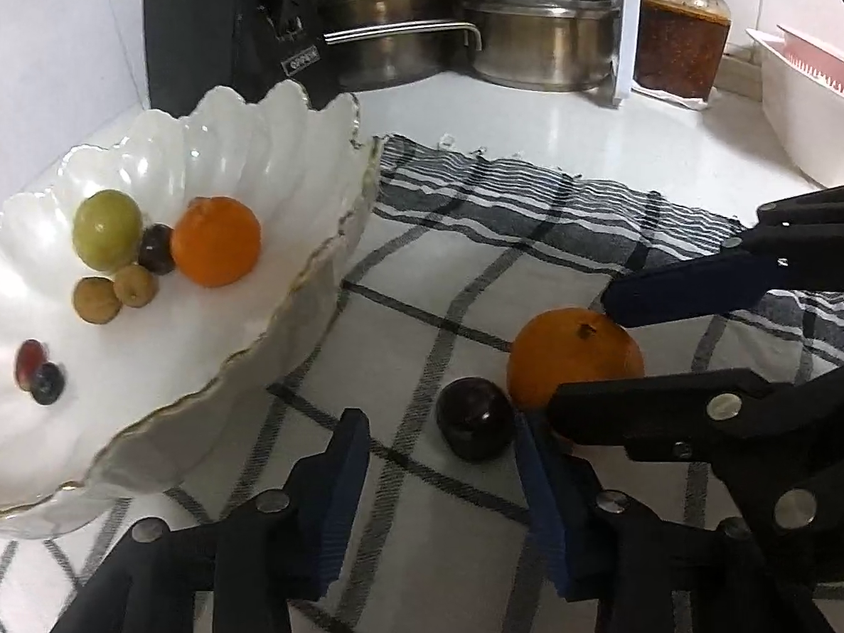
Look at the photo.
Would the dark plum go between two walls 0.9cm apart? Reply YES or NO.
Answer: NO.
